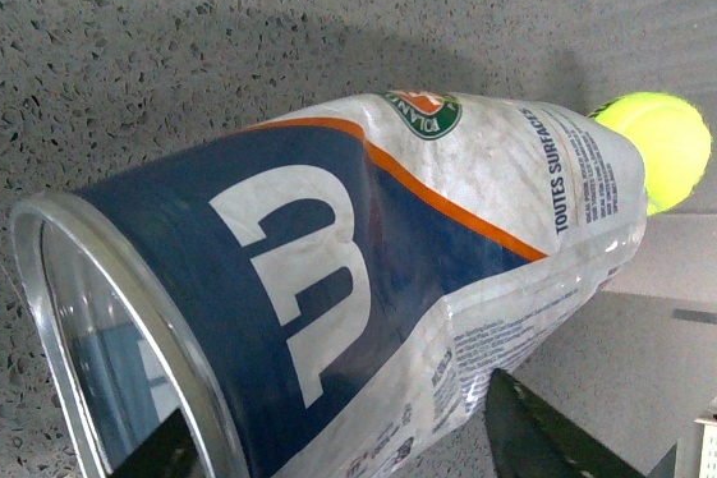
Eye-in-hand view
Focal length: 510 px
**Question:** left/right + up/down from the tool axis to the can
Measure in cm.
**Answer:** 0.8 cm left, 2.8 cm up

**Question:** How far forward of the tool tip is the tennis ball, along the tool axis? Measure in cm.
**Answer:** 18.1 cm

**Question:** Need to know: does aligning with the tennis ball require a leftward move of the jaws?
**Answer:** No

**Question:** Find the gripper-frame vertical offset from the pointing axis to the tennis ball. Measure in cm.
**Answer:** 0.7 cm up

